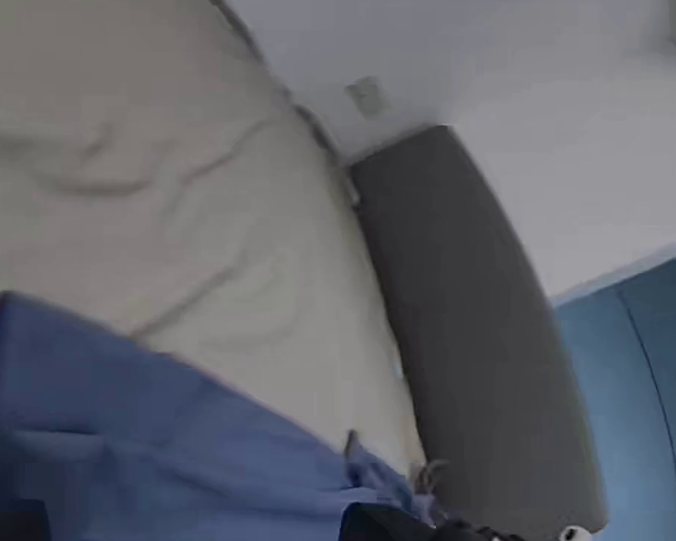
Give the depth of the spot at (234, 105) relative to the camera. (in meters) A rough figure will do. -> 0.71
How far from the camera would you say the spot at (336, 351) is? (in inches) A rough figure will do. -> 27
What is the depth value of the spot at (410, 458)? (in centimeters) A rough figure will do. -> 100
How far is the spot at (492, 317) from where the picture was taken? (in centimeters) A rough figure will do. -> 125
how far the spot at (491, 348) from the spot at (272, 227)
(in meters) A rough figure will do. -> 0.86
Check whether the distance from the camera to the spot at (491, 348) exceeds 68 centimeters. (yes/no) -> yes
